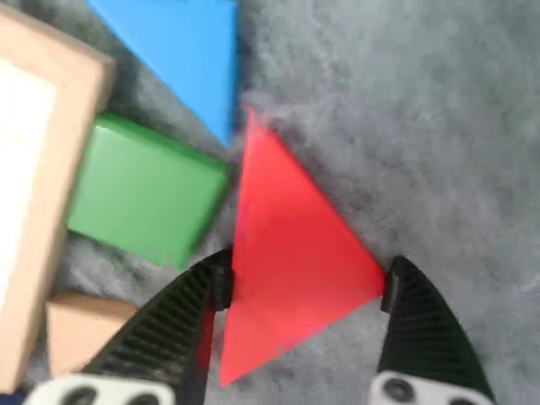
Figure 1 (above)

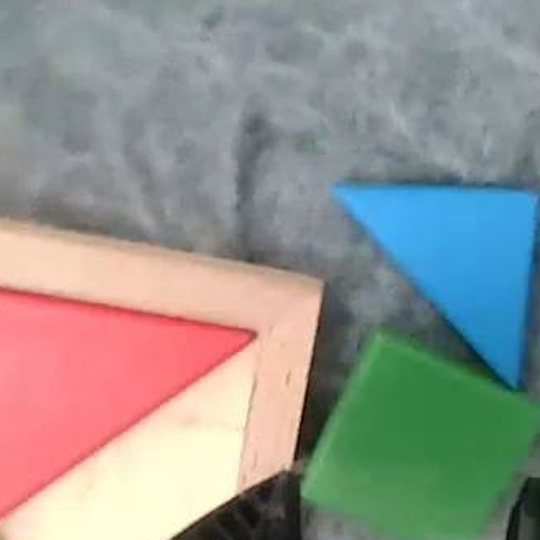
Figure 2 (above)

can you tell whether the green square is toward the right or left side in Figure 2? Right.
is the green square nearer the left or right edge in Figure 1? Left.
